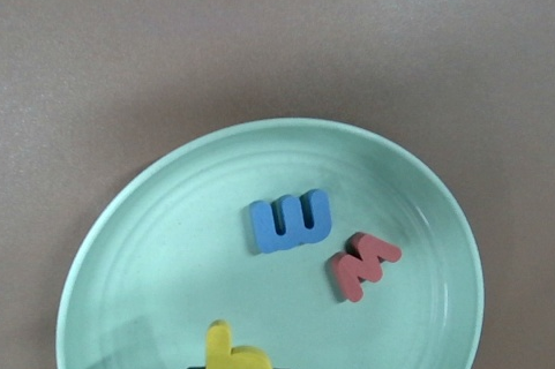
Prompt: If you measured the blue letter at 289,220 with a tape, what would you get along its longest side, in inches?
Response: 1.5 inches

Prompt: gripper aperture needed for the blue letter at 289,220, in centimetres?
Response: 2.4 centimetres

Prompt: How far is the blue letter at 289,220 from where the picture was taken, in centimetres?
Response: 20.6 centimetres

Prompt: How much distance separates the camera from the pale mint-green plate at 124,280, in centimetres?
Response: 20.3 centimetres

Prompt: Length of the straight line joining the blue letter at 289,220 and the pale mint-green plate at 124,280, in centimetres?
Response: 8.0 centimetres

